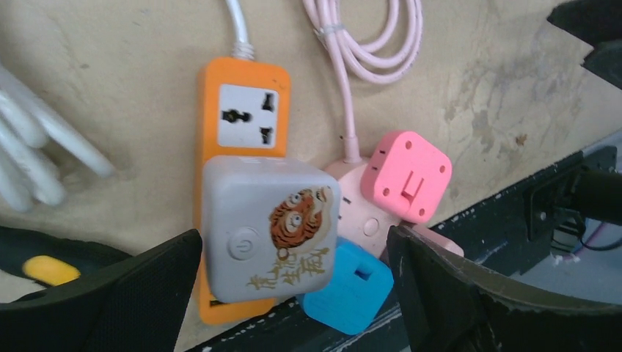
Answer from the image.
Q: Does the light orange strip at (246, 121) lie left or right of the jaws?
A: Left
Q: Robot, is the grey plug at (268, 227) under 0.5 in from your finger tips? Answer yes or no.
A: No
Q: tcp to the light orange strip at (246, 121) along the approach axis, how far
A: ~61 mm
